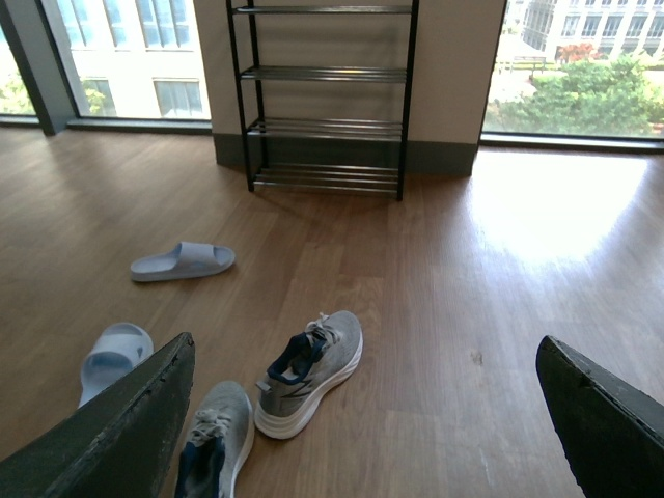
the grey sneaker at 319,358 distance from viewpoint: 62.9cm
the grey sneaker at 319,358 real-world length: 25.0cm
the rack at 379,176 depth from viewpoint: 145.9cm
